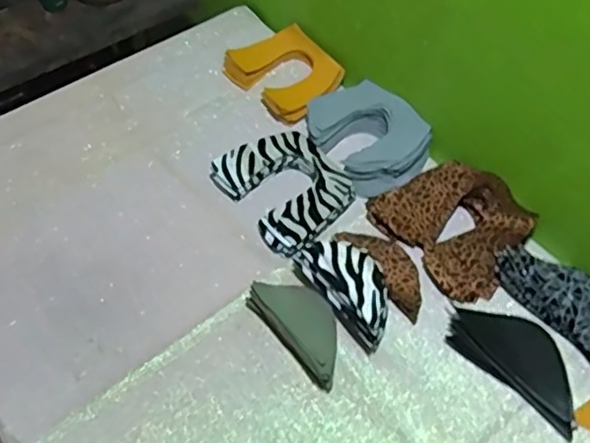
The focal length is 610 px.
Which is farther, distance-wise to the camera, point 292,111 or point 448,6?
point 292,111

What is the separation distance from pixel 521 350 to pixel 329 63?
43.3 cm

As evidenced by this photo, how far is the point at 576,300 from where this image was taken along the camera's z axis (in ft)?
2.264

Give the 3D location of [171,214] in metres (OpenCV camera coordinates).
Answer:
(-0.157, -0.009, 0.764)

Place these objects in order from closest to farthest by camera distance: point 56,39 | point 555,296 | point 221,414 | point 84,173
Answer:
point 221,414 < point 555,296 < point 84,173 < point 56,39

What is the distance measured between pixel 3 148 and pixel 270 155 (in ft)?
1.199

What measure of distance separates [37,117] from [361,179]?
45.6 cm

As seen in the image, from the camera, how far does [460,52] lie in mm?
702

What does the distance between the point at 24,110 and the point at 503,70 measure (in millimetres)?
628

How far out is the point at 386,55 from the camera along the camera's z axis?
2.659 ft

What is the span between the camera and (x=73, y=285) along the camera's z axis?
69.9cm

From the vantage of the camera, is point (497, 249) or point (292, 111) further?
point (292, 111)

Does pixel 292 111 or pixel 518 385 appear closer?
pixel 518 385

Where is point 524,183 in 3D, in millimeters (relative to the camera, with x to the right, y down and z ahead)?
(259, -46, 737)

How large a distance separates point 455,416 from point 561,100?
1.081ft

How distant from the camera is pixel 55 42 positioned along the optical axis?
0.940 meters

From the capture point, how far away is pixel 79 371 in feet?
2.070

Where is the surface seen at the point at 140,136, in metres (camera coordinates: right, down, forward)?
(-0.214, -0.118, 0.824)

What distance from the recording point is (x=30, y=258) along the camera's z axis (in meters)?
0.714

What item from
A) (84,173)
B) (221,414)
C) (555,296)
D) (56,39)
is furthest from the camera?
(56,39)

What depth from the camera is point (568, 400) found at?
0.633 metres

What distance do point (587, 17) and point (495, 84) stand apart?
0.130m

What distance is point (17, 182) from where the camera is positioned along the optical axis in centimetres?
77.1
